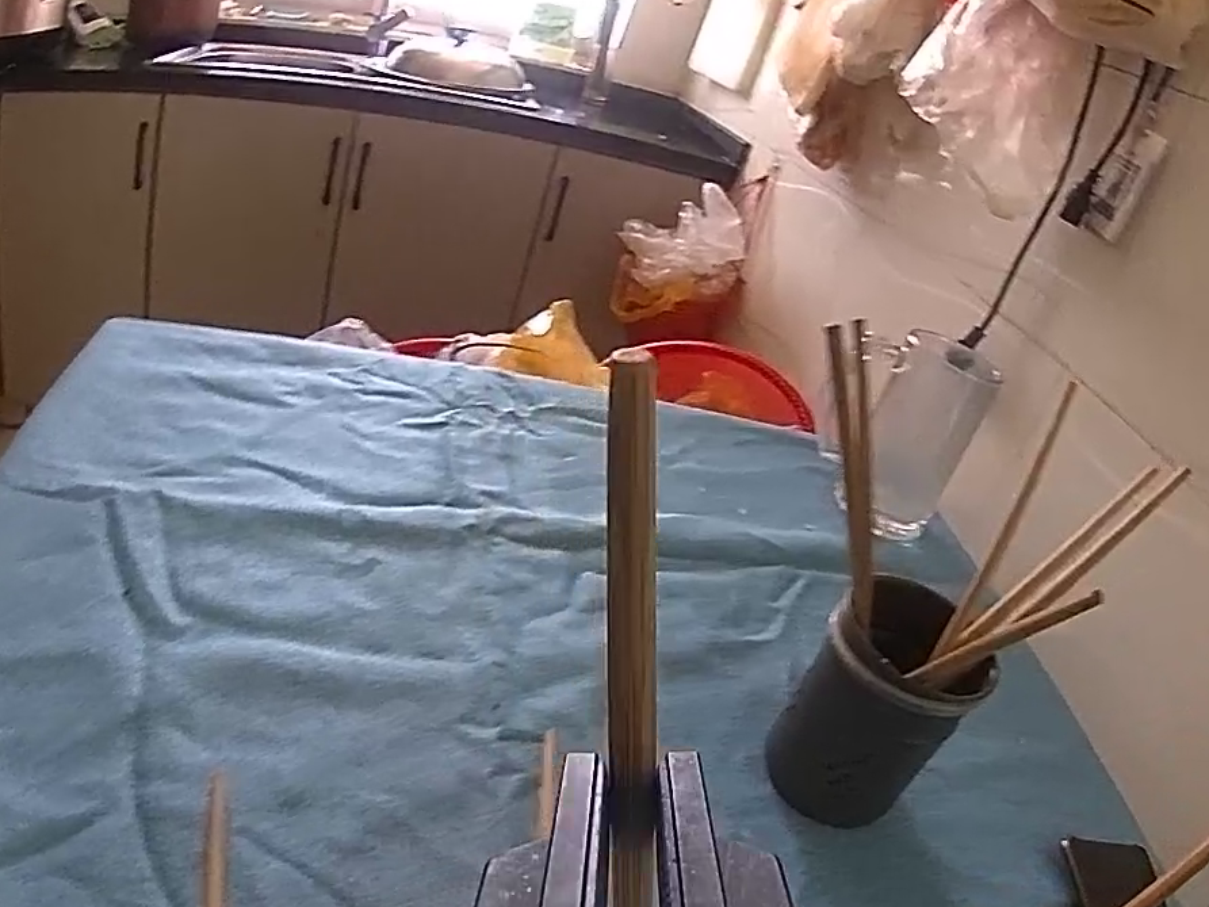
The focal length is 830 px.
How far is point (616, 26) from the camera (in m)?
1.647
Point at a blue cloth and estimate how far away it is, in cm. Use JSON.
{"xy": [318, 573], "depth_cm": 41.2}
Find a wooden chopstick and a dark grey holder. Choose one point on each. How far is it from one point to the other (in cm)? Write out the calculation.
Wooden chopstick: pixel (965, 609), depth ≈ 36.7 cm
Dark grey holder: pixel (853, 733), depth ≈ 35.6 cm
Offset in the image plane ≈ 7.9 cm
Depth offset = 36.7 − 35.6 = 1.1 cm
Total distance = √(offset in the image plane² + depth offset²) = √(7.9² + 1.1²) = 8.0 cm
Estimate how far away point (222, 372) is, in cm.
52.8
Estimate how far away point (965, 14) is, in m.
0.631
